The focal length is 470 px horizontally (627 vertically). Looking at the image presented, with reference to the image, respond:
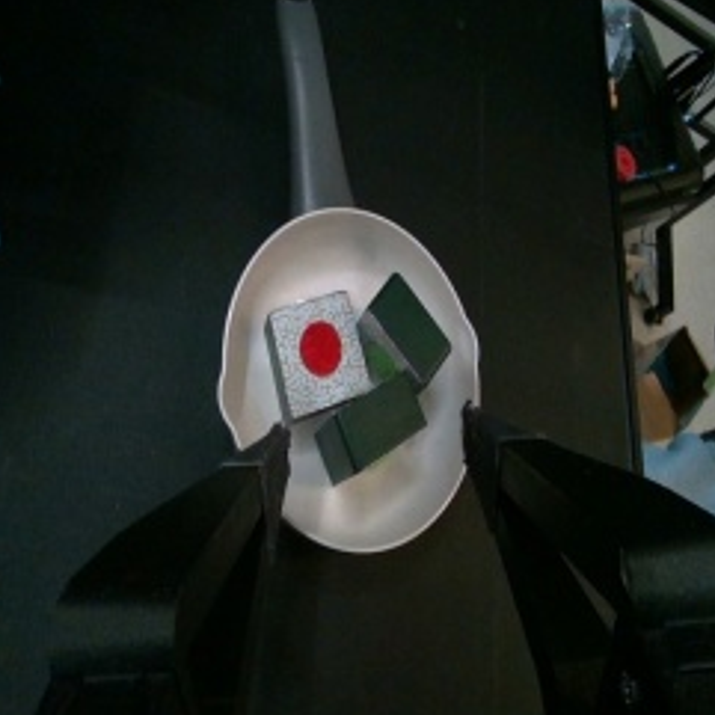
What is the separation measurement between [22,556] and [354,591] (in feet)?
0.61

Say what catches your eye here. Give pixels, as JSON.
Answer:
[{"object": "white long-handled pan", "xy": [283, 280]}]

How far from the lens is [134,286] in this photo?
0.950ft

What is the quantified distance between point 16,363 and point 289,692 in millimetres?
210

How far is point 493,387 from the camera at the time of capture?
1.190ft

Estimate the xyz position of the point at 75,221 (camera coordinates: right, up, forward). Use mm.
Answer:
(-173, 63, 287)

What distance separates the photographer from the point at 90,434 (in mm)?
266

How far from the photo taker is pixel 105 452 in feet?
0.87

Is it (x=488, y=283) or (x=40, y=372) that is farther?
(x=488, y=283)

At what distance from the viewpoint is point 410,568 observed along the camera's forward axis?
1.016ft

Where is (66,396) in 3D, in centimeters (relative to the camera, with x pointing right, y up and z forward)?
(-16.6, -1.7, 26.6)

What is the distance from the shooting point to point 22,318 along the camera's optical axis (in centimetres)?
26.8

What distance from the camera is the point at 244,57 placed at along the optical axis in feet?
1.14

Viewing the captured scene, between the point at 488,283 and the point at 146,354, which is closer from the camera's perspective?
the point at 146,354

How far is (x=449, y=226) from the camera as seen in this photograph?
37.8 centimetres

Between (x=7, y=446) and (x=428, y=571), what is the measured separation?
257 mm

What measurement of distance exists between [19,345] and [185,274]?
0.313 ft
